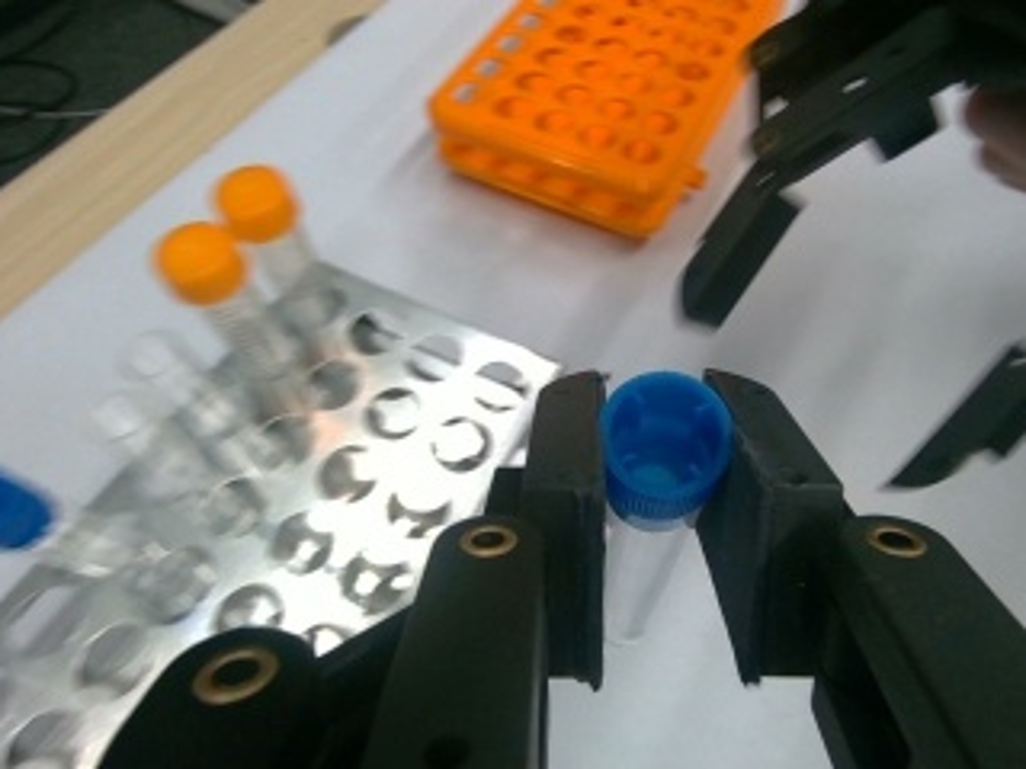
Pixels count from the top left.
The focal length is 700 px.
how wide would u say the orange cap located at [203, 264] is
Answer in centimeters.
around 1.9 centimeters
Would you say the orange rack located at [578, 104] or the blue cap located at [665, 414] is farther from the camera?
the orange rack
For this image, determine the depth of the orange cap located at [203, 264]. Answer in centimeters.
around 17.7 centimeters
